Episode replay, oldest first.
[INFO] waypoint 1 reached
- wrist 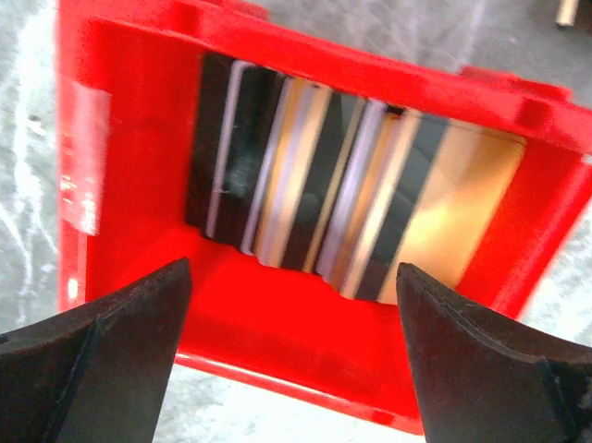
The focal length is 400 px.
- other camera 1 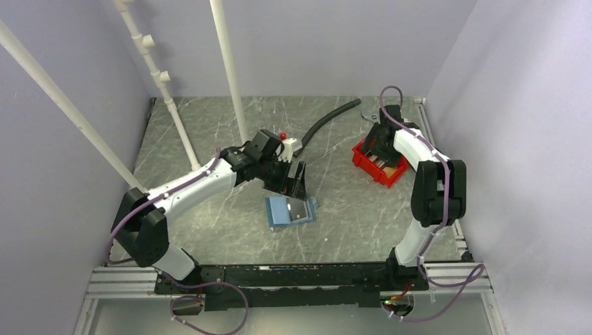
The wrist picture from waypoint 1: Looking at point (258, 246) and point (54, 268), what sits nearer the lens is point (258, 246).
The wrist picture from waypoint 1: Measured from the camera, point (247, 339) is 0.177 m away.
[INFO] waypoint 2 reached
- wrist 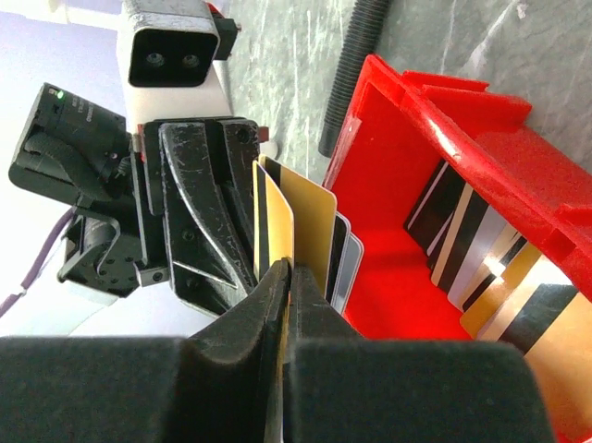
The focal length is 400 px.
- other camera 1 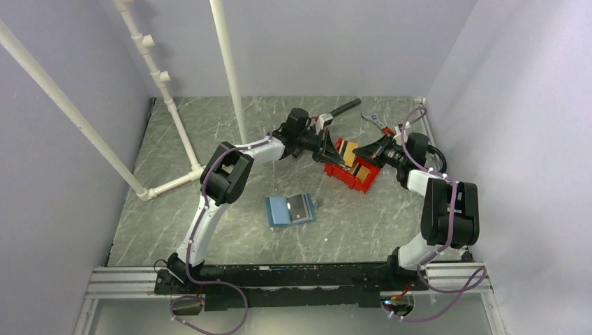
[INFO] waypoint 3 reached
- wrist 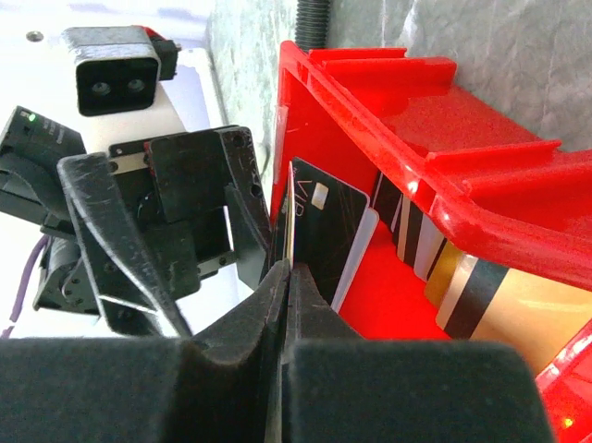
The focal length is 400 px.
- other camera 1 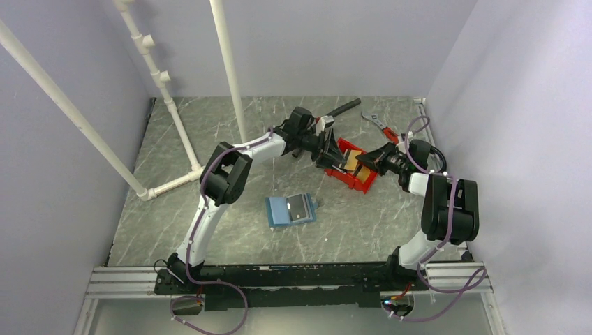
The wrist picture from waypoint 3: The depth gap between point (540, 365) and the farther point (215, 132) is 0.085 m.
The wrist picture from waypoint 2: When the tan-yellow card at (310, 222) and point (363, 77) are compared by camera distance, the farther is point (363, 77).
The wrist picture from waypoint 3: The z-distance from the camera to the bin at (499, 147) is 0.112 m.
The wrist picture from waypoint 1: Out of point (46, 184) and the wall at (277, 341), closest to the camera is the wall at (277, 341).
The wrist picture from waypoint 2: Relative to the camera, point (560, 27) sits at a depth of 0.178 m.
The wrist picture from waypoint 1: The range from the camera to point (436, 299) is 0.102 m.
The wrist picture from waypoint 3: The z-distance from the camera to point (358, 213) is 0.133 m.
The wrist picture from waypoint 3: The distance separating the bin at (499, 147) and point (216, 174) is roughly 0.170 m.
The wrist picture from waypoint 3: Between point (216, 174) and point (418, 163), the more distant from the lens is point (216, 174).
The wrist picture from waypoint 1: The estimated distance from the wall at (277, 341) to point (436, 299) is 0.096 m.
